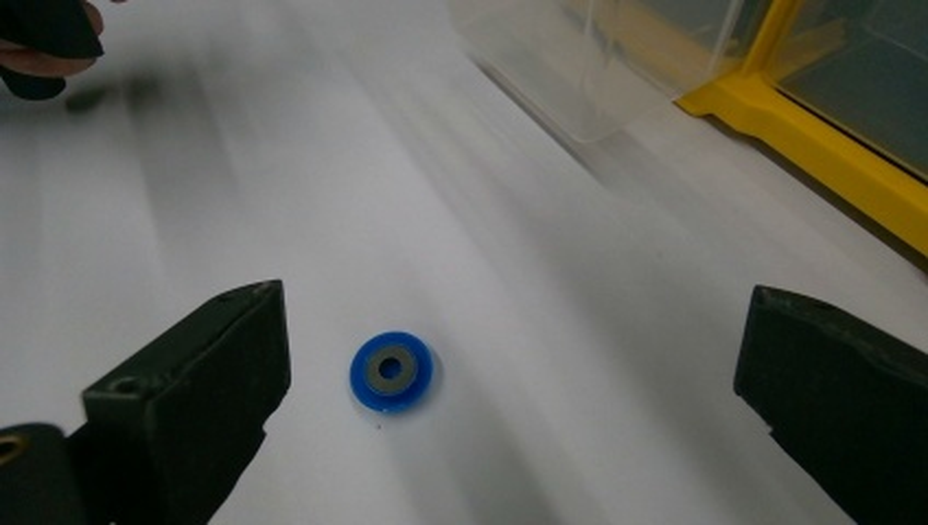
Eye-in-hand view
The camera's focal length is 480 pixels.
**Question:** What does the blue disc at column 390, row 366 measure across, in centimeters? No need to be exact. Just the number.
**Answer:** 3

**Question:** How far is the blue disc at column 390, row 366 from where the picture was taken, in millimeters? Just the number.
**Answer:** 170

